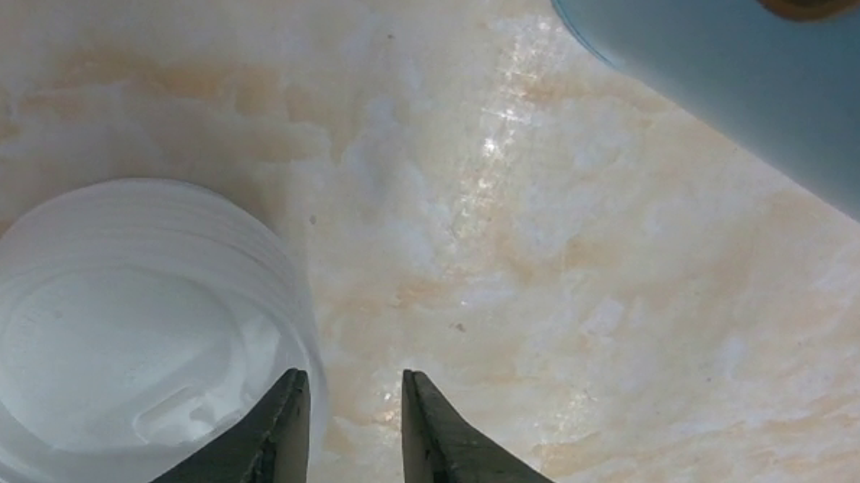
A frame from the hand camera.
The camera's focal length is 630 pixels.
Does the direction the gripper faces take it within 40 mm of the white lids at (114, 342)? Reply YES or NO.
NO.
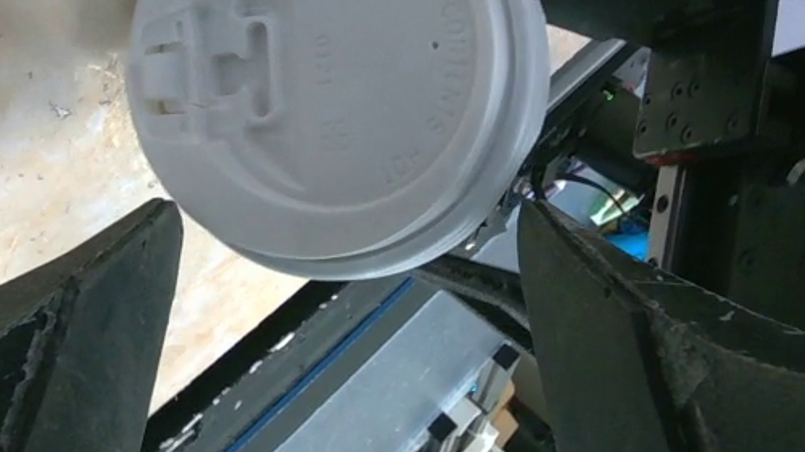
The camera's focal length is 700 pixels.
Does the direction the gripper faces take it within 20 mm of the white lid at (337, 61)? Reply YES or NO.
NO.
